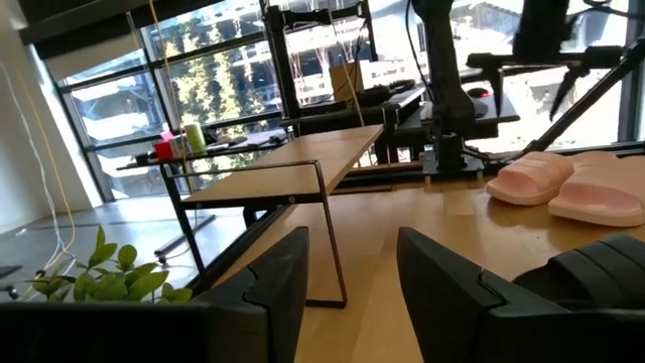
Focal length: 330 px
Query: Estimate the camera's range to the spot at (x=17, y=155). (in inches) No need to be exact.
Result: 136 inches
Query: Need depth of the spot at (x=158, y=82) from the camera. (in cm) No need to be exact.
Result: 340 centimetres
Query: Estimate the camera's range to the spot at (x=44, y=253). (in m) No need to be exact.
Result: 3.02 metres
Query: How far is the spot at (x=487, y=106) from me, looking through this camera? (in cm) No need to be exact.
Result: 107 centimetres
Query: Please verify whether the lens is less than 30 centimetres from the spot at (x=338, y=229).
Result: no
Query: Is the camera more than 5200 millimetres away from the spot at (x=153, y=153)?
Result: no
